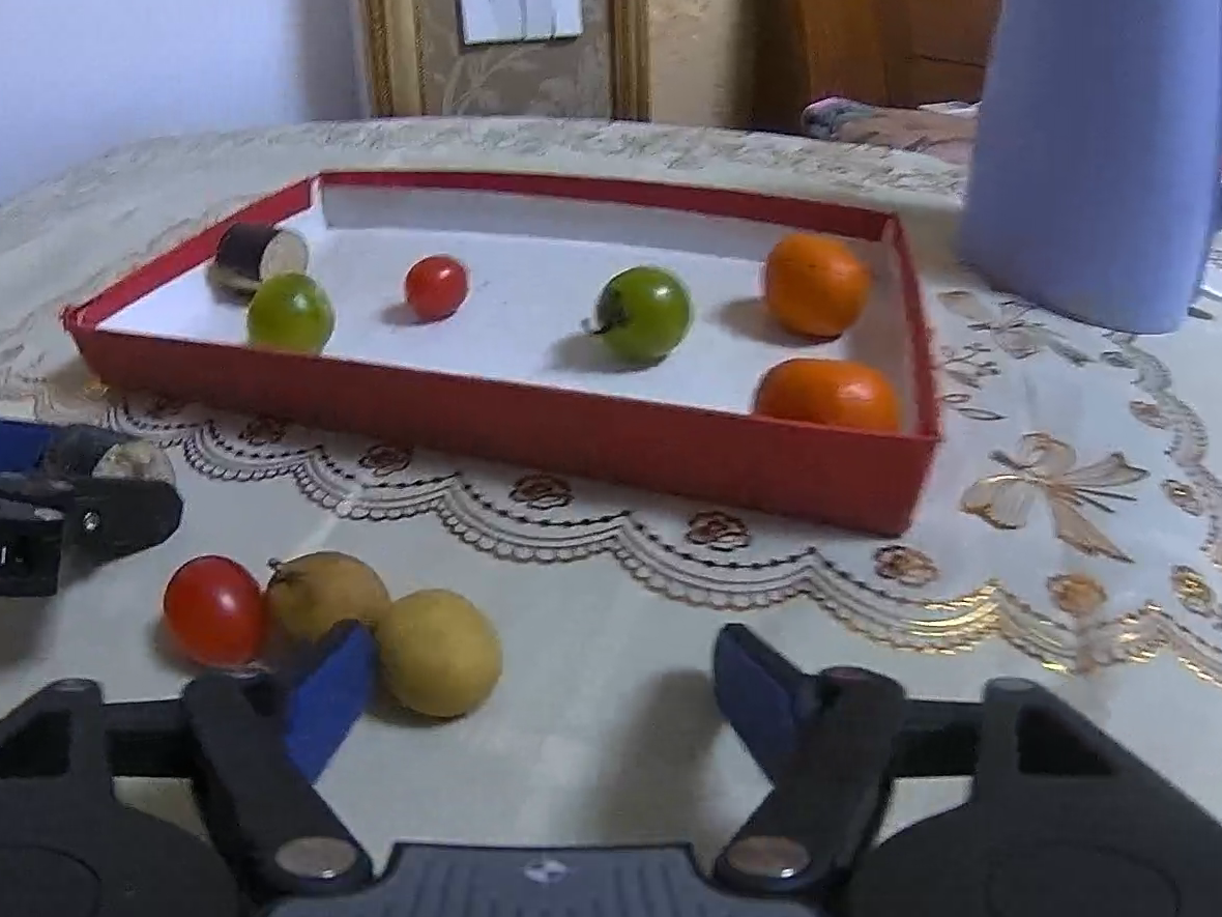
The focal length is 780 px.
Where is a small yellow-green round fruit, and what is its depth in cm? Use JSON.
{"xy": [440, 649], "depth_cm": 15.6}
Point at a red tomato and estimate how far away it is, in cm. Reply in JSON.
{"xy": [210, 602], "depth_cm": 16.8}
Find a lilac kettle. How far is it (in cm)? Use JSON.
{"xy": [1096, 195], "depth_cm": 29.1}
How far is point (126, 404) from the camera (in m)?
0.287
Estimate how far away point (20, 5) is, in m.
0.741
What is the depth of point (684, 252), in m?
0.367
